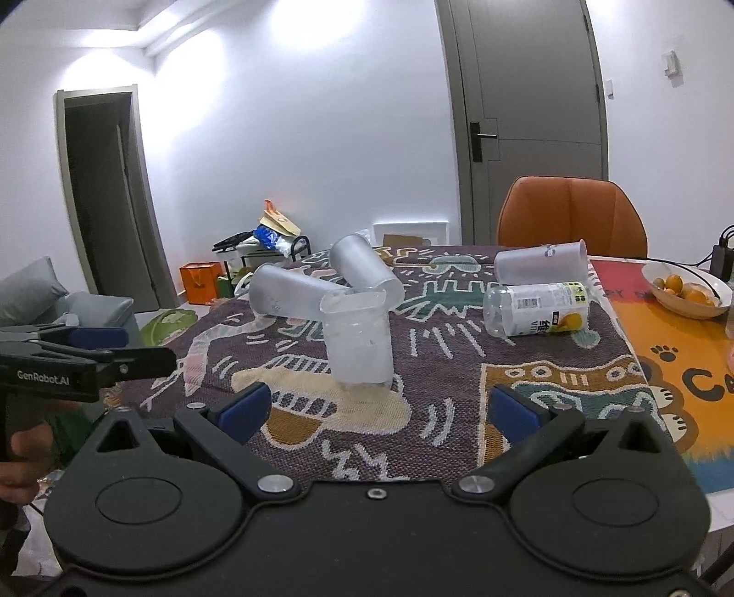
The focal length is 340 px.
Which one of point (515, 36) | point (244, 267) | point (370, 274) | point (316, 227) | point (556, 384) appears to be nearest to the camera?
point (556, 384)

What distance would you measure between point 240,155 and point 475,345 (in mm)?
2272

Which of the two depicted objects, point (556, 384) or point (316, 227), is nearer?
point (556, 384)

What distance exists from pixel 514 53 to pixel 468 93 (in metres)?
0.371

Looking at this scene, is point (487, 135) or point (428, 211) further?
point (428, 211)

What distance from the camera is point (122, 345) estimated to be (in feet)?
0.747

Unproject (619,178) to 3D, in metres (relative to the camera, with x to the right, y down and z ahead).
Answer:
(1.227, -0.634, 1.325)

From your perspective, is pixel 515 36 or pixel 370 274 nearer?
pixel 370 274

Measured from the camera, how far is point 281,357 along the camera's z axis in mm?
416

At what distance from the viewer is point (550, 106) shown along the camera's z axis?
1431 mm

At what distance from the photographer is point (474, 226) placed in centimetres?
185.3

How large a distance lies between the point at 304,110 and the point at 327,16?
2.166 feet

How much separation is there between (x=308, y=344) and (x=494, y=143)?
1662 millimetres

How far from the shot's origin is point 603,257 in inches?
25.11

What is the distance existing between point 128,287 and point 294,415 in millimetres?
3208

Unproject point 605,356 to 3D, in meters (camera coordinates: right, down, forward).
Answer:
(0.253, 0.058, 0.314)

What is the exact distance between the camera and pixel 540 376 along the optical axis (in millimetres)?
313

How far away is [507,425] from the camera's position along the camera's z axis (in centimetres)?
10.8

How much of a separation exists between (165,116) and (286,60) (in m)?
1.223

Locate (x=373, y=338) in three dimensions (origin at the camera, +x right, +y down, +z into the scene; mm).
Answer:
(-3, 30, 296)

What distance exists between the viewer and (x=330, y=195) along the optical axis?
2.044 meters

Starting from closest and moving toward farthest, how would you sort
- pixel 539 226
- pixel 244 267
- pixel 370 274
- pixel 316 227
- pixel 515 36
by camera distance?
pixel 370 274, pixel 539 226, pixel 515 36, pixel 316 227, pixel 244 267

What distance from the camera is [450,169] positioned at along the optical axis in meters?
1.767
